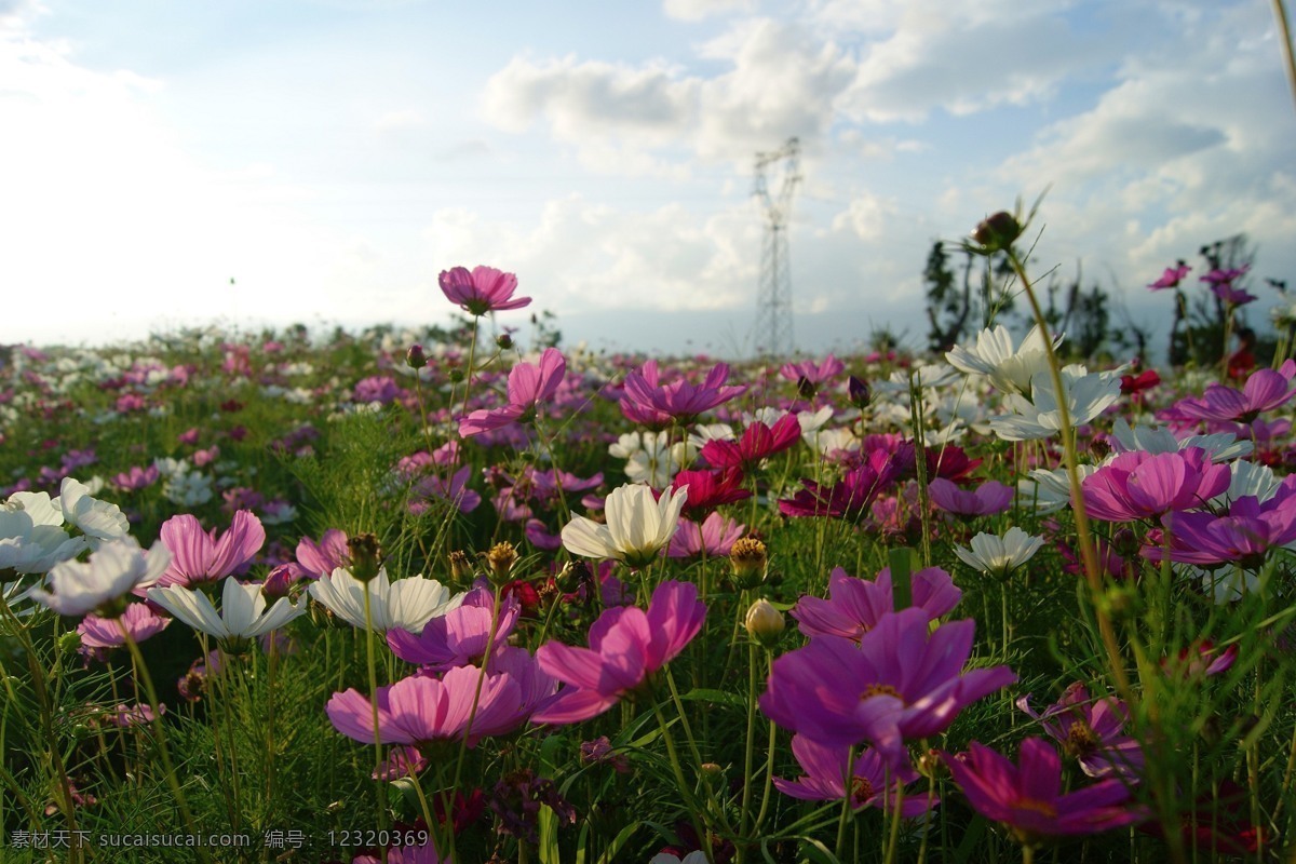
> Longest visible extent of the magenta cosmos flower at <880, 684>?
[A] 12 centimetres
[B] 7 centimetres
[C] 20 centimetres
[B] 7 centimetres
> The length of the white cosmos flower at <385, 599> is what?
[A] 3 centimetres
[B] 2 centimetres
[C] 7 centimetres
[C] 7 centimetres
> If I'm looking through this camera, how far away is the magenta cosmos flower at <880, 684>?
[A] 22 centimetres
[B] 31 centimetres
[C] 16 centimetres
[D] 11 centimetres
[B] 31 centimetres
